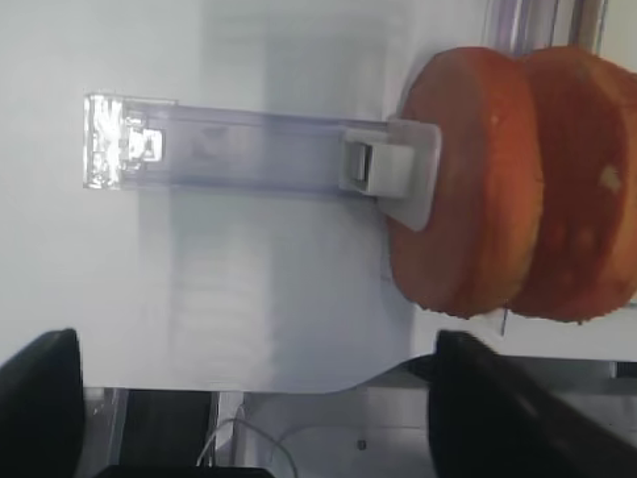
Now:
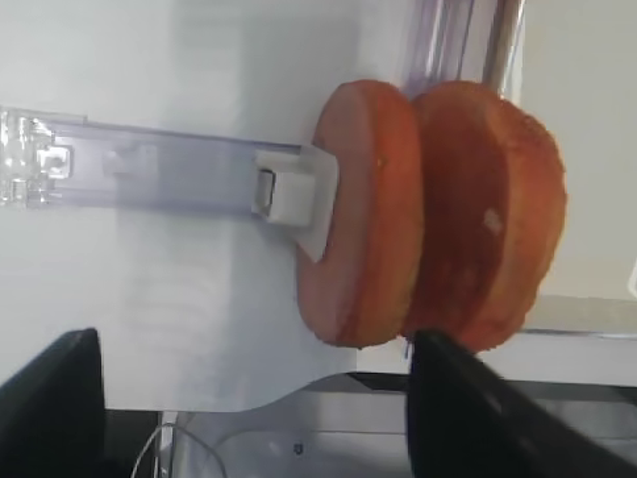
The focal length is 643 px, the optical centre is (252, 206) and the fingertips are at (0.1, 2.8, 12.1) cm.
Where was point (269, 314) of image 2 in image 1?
[354, 293]
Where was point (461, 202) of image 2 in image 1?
[570, 165]
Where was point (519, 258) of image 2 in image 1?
out of view
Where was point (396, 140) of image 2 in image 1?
[509, 98]
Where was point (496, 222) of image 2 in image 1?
[615, 180]
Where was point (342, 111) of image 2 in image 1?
[441, 78]
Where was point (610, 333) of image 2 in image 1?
out of view
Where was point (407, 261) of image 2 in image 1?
[528, 217]
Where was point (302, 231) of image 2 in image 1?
[398, 203]
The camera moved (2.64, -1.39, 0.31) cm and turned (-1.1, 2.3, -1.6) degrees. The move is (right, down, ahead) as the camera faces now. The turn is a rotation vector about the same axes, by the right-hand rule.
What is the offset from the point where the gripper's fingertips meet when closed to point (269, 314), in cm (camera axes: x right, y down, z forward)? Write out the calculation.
Match in image 1: (354, 293)
Lens distortion: small
With the camera's turn undone = (354, 293) rotated by (1.1, -2.3, 1.6) degrees = (325, 282)
Disparity in x = 325 - 269 = 56 px
Pixels from centre = 325 - 252 = 73 px
Depth = (focal length * move right - pixels from centre * move ahead) / disparity = (643 * 2.64 - 73 * 0.31) / 56 = (1697.52 - 22.63) / 56 = 1674.89 / 56 = 29.9 cm
Right of the camera = (x - centre x) * depth / focal length = (269 - 252) * 29.9 / 643 = 0.8 cm
Down from the camera = (y - centre y) * depth / focal length = (314 - 206) * 29.9 / 643 = 5.0 cm
From the fingertips = (right, down, depth) - fingertips = (0.8, 5.0, 29.9) - (0.1, 2.8, 12.1) = (0.7, 2.2, 17.8) cm
Between the fingers? no
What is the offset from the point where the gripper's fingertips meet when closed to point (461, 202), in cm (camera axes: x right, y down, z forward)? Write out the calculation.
Match in image 1: (570, 165)
Lens distortion: small
With the camera's turn undone = (570, 165) rotated by (1.1, -2.3, 1.6) degrees = (540, 162)
Disparity in x = 540 - 461 = 79 px
Pixels from centre = 540 - 252 = 288 px
Depth = (focal length * move right - pixels from centre * move ahead) / disparity = (643 * 2.64 - 288 * 0.31) / 79 = (1697.52 - 89.28) / 79 = 1608.24 / 79 = 20.4 cm
Right of the camera = (x - centre x) * depth / focal length = (461 - 252) * 20.4 / 643 = 6.6 cm
Down from the camera = (y - centre y) * depth / focal length = (202 - 206) * 20.4 / 643 = -0.1 cm
From the fingertips = (right, down, depth) - fingertips = (6.6, -0.1, 20.4) - (0.1, 2.8, 12.1) = (6.5, -2.9, 8.3) cm
Between the fingers? no
